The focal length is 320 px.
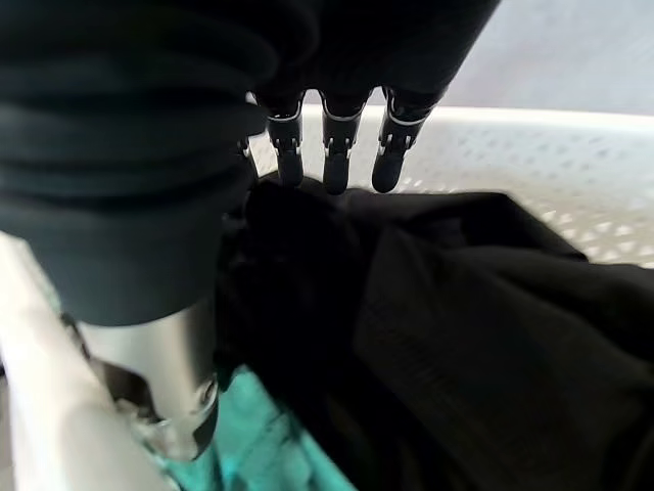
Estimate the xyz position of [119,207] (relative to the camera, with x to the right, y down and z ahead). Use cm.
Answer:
(-3.9, -1.1, 6.7)

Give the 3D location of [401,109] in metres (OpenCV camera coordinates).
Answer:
(0.033, -0.055, 0.118)

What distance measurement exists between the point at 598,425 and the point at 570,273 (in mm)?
54

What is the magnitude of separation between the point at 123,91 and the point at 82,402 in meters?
0.104

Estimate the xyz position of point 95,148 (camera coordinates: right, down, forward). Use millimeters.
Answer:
(-39, -20, 58)

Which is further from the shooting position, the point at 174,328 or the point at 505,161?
the point at 505,161

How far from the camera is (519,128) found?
23.1 centimetres

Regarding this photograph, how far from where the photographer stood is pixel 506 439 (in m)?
0.098

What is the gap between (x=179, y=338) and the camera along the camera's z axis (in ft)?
0.316

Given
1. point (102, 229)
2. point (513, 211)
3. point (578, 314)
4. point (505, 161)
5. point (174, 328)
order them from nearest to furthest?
point (102, 229), point (174, 328), point (578, 314), point (513, 211), point (505, 161)

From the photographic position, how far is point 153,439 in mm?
116

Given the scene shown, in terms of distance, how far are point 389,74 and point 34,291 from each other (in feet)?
0.498

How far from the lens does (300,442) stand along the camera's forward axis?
11.3 centimetres

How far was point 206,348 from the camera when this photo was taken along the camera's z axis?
0.108m

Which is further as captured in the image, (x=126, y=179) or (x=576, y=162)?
(x=576, y=162)

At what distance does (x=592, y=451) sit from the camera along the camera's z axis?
0.093 metres

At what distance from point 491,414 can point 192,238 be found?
0.341 ft

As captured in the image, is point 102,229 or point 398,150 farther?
point 398,150

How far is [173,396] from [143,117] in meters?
0.090

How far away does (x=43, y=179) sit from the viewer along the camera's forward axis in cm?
6.1

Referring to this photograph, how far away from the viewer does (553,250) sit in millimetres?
155

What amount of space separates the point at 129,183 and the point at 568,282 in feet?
0.481

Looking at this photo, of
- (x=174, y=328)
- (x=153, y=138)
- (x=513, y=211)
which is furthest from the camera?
(x=513, y=211)
